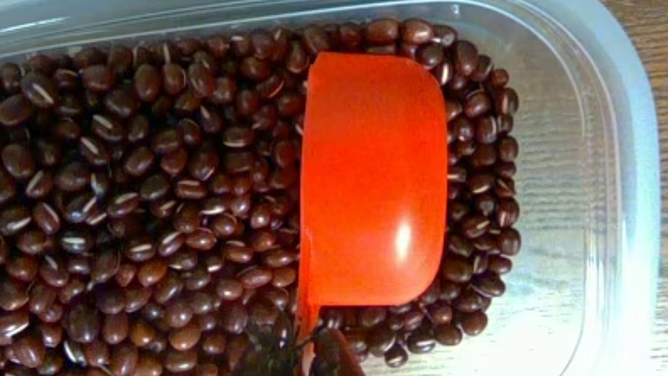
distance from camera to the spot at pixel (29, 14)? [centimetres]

9.4 centimetres

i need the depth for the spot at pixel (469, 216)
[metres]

0.142 metres

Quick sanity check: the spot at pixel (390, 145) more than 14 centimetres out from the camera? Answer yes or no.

no

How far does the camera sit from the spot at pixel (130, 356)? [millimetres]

126 millimetres

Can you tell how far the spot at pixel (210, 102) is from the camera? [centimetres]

12.0 centimetres

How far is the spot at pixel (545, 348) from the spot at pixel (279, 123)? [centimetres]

13.5 centimetres

